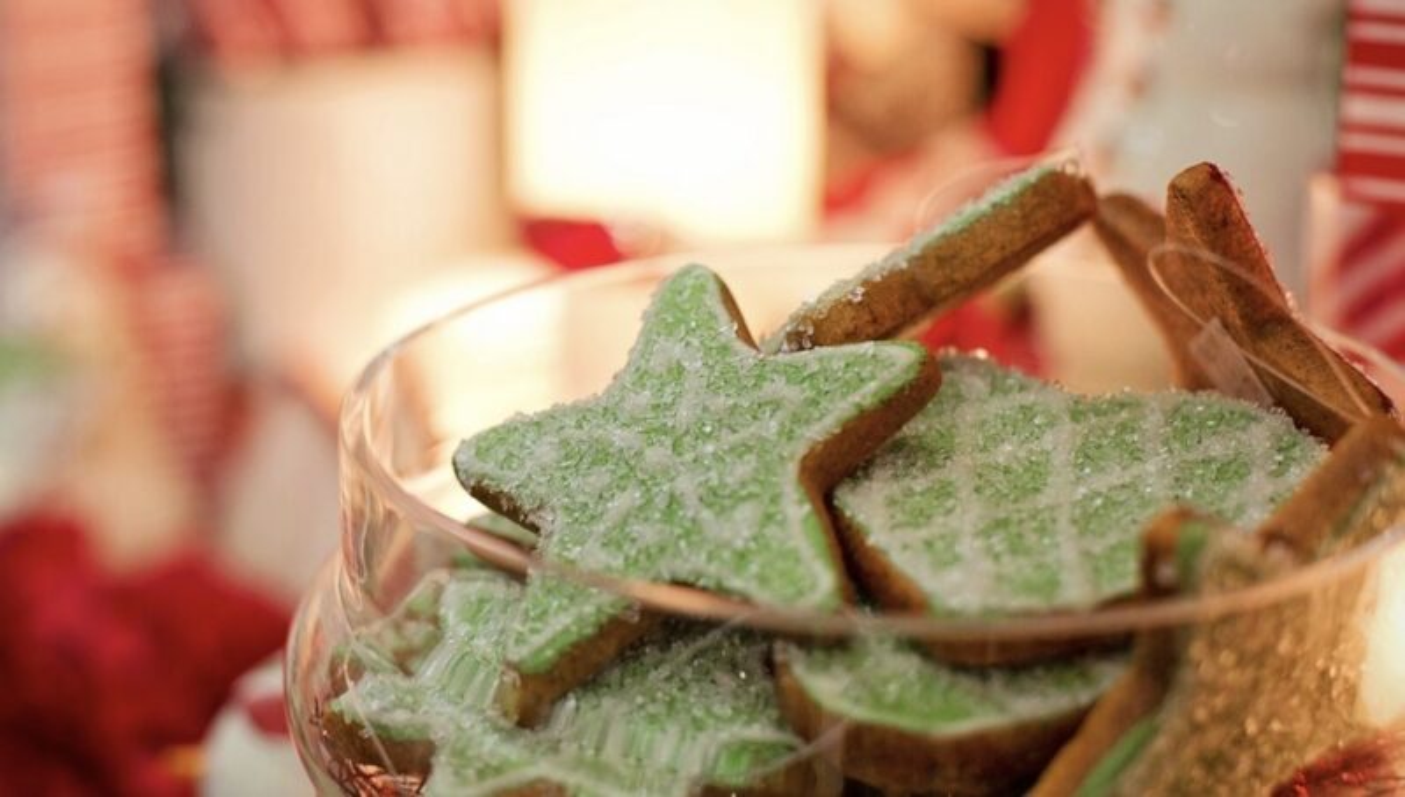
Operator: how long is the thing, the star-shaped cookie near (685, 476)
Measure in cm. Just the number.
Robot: 6.8
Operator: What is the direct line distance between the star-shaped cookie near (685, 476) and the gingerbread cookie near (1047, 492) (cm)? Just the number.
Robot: 4.9
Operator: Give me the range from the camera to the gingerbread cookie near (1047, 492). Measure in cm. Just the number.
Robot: 35.0
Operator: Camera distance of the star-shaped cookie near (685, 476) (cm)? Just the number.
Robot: 35.2
